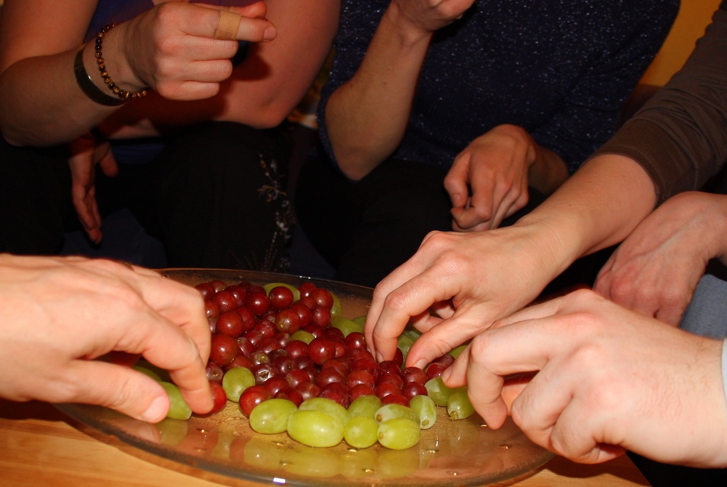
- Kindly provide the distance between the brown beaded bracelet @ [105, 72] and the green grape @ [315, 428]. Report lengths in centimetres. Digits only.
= 39.0
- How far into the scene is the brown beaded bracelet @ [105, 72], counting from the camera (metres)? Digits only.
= 0.757
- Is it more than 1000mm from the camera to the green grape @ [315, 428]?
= no
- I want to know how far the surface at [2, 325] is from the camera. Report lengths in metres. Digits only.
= 0.433
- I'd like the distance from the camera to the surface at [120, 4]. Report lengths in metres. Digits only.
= 0.862
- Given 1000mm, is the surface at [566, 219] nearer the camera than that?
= yes
